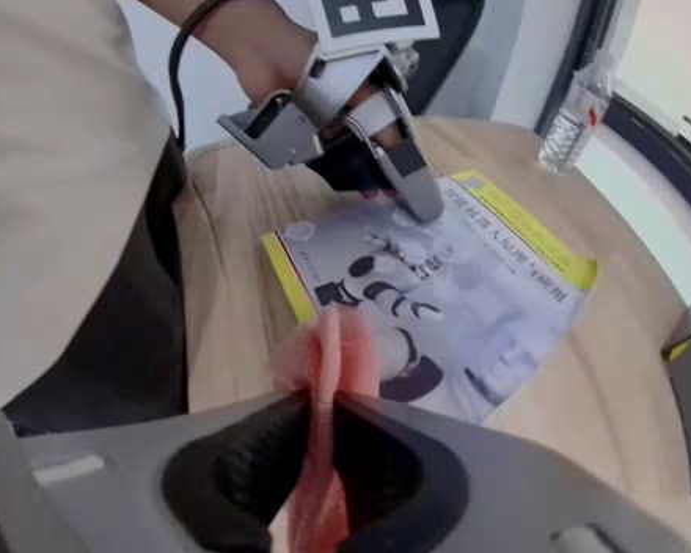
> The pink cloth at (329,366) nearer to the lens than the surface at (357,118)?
Yes
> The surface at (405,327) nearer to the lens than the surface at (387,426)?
No
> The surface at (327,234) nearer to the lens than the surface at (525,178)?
Yes
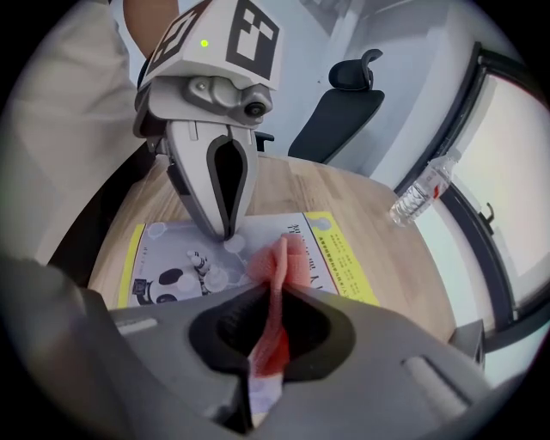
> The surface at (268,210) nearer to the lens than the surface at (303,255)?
No
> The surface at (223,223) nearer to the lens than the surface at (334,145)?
Yes
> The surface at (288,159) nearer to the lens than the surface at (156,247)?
No
